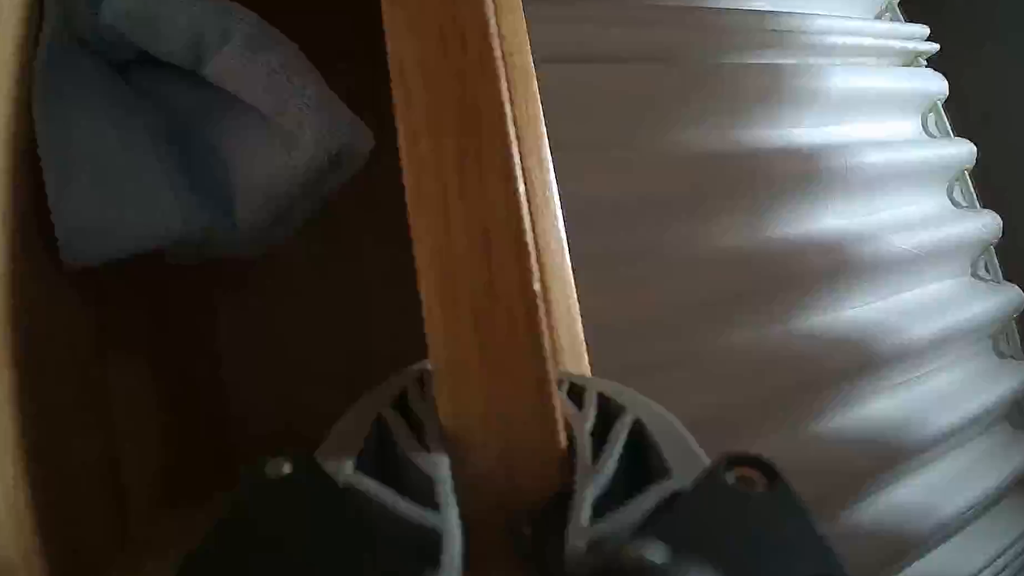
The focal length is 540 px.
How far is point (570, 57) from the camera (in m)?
1.24
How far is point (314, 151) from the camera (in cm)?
22.5
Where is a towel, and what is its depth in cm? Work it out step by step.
Position in the image: (191, 132)
Edge pixels: (37, 53), (292, 230)
Span in pixels = √((292 − 37)² + (230 − 53)²) = 310 px
Physical span ≈ 13.6 cm
Distance from the camera = focal length × physical span ÷ span in pixels = 540 × 13.6 ÷ 310 = 23.7 cm
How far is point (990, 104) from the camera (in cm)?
172.4
